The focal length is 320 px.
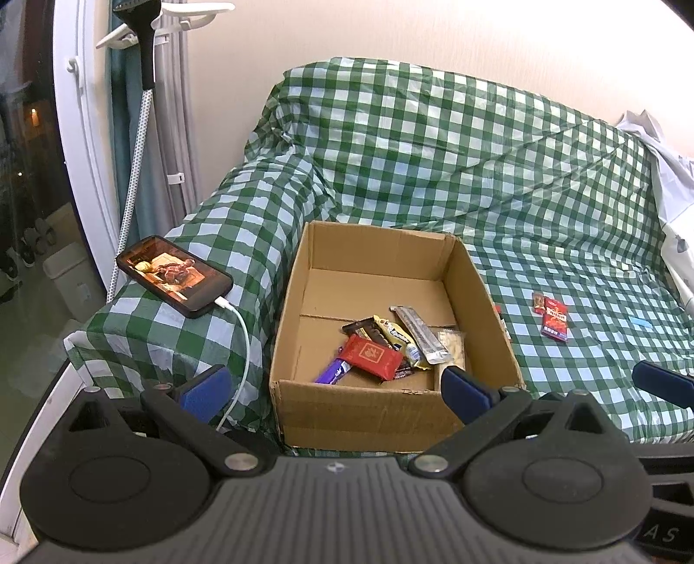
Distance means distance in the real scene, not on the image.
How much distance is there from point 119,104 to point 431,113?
0.85 metres

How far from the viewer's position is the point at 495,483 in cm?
4.8

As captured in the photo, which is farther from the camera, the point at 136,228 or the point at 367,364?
the point at 136,228

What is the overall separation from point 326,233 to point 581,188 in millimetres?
771

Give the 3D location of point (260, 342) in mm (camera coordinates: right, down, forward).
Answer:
(-95, 65, 384)

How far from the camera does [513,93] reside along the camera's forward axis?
2.147ft

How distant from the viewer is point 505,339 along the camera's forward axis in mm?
359

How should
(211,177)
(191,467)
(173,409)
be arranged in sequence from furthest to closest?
(211,177) → (173,409) → (191,467)

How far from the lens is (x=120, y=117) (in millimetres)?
652

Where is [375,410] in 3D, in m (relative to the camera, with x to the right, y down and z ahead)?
(0.039, 0.124, 0.315)

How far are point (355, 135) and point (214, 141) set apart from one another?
53.7cm

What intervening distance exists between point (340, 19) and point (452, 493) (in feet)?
3.43

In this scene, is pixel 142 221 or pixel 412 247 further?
pixel 142 221

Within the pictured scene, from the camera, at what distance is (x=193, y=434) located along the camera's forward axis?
2.61 inches

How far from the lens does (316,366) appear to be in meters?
0.44

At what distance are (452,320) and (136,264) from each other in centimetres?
48.7

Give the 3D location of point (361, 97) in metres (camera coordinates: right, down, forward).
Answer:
(0.059, -0.484, 0.707)

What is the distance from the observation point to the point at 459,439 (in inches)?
2.64

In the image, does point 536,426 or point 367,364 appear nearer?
point 536,426

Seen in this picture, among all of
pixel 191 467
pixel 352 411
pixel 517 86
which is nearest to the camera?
pixel 191 467

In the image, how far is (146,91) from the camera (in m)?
0.56

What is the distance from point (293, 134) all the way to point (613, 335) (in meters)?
0.94

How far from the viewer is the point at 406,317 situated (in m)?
0.50
